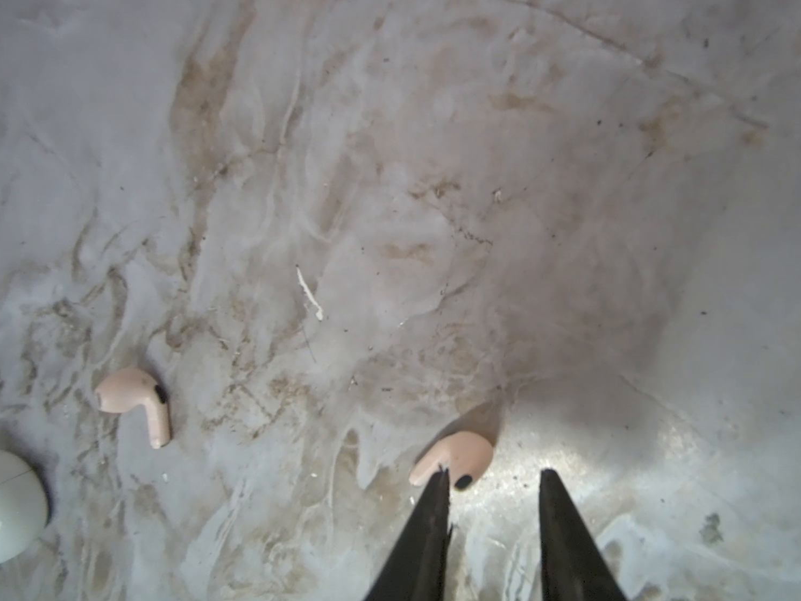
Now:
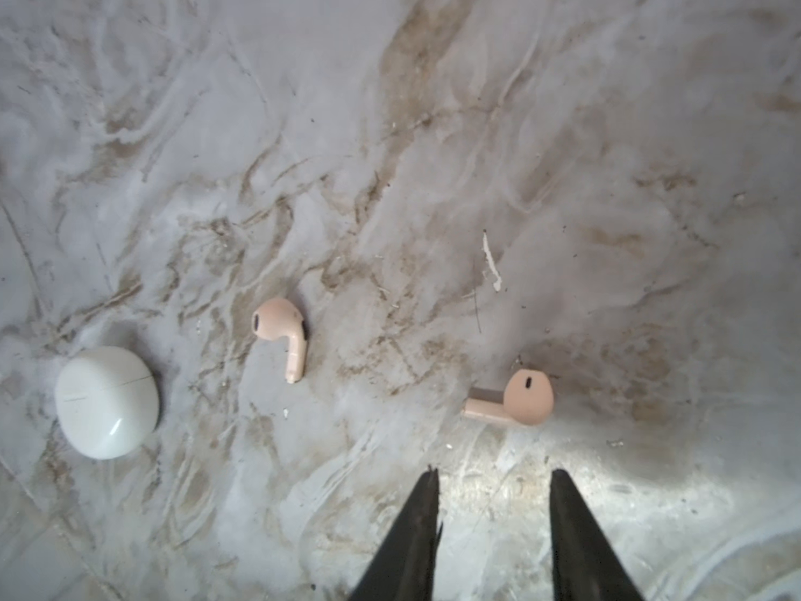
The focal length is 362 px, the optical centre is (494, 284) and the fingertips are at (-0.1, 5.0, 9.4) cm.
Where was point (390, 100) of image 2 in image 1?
[186, 156]
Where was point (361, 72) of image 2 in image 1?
[154, 133]
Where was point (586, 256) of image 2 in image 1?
[387, 272]
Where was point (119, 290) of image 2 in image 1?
out of view
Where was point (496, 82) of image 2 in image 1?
[274, 122]
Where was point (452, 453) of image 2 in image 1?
[318, 480]
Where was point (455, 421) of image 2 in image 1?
[313, 451]
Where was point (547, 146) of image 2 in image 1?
[331, 175]
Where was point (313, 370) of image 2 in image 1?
[179, 430]
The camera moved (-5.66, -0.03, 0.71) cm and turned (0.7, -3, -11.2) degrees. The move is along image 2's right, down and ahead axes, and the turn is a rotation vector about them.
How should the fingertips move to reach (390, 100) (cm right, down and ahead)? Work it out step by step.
Match in image 1: (186, 156)
Lens distortion: small
Without the rotation = (186, 156) rotated by (-0.7, 3, 11.2) degrees = (247, 113)
Parallax in x = 247 - 390 = -143 px
Pixels from centre = 247 - 494 = -247 px
Depth = (focal length * move right - pixels from centre * move ahead) / parallax = (362 * (-5.66) - (-247) * 0.71) / (-143) = (-2048.92 - (-175.37)) / (-143) = -1873.55 / (-143) = 13.1 cm
Right of the camera ≈ -3.8 cm
Down from the camera ≈ -6.2 cm
Offset = (right, down, depth) - fingertips = (-3.8, -6.2, 13.1) - (-0.1, 5.0, 9.4) = (-3.7, -11.2, 3.7) cm
Between the fingers? no
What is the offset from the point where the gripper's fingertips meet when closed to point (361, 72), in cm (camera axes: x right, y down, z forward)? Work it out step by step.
Match in image 1: (154, 133)
Lens distortion: small
Without the rotation = (154, 133) rotated by (-0.7, 3, 11.2) degrees = (223, 86)
Parallax in x = 223 - 361 = -138 px
Pixels from centre = 223 - 494 = -271 px
Depth = (focal length * move right - pixels from centre * move ahead) / parallax = (362 * (-5.66) - (-271) * 0.71) / (-138) = (-2048.92 - (-192.41)) / (-138) = -1856.51 / (-138) = 13.5 cm
Right of the camera ≈ -5.0 cm
Down from the camera ≈ -7.4 cm
Offset = (right, down, depth) - fingertips = (-5.0, -7.4, 13.5) - (-0.1, 5.0, 9.4) = (-4.9, -12.4, 4.1) cm
Between the fingers? no
